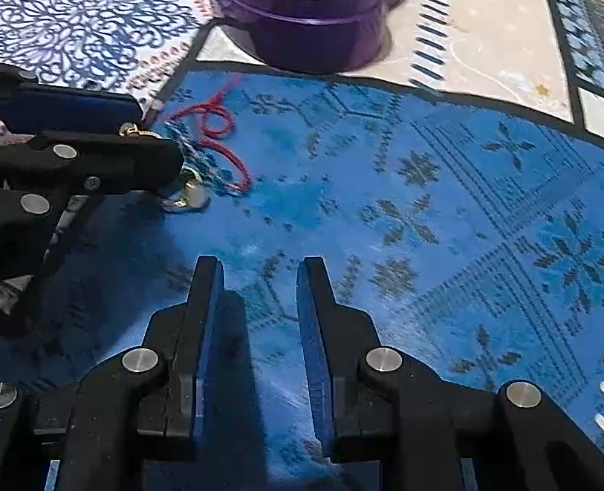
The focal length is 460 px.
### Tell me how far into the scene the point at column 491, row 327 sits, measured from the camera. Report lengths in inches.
4.9 inches

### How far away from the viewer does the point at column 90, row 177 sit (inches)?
4.6 inches

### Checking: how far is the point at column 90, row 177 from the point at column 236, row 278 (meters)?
0.052 meters

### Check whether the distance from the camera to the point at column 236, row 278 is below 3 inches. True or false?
false

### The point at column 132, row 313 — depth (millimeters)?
132 millimeters

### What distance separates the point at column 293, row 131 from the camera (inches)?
6.3 inches

